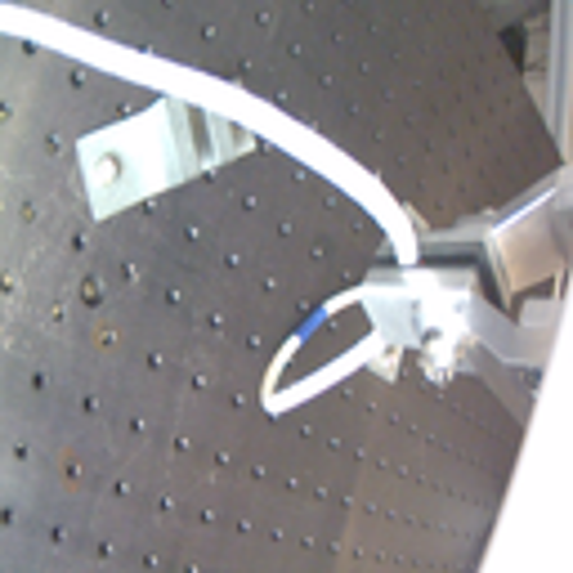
Depth reading at the spot at pixel x=534, y=87? (Unit: millimeters) Roughly is fine.
=> ~1083 mm
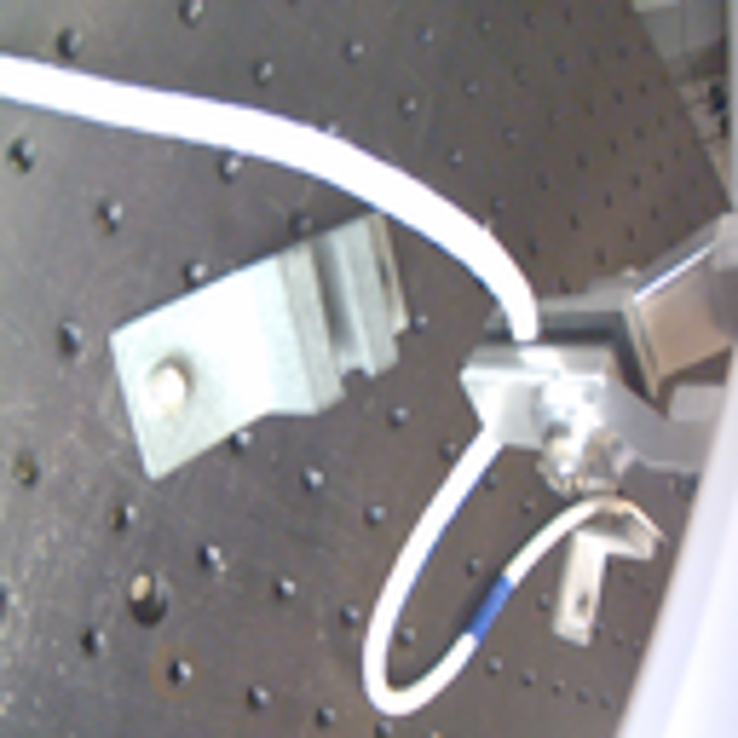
Depth reading at the spot at pixel x=170, y=268? (Unit: millimeters) Roughly is fine.
=> ~164 mm
